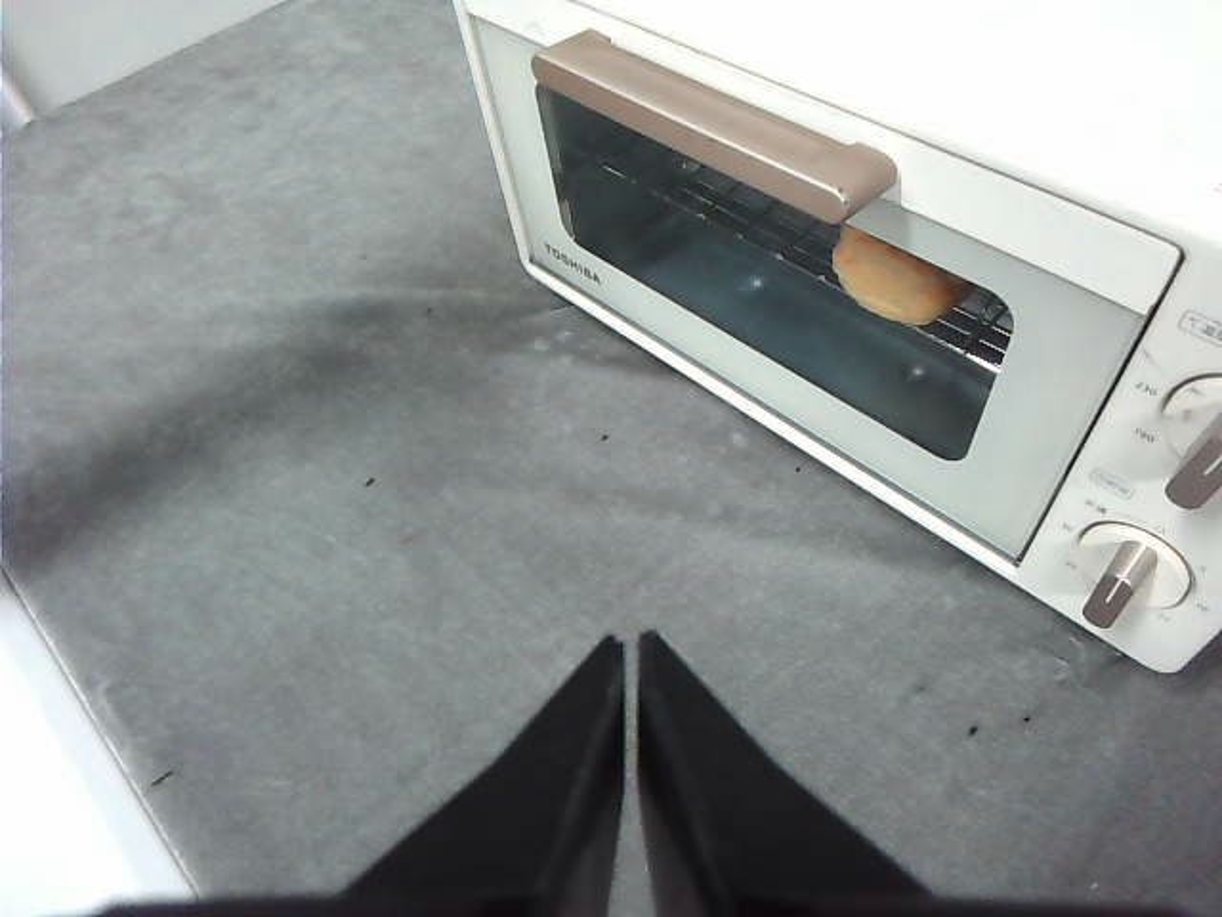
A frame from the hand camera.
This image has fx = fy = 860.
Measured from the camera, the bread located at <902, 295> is 311 millimeters away.
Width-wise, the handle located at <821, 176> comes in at 25 millimeters.
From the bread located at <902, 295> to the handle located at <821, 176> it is 79 millimeters.
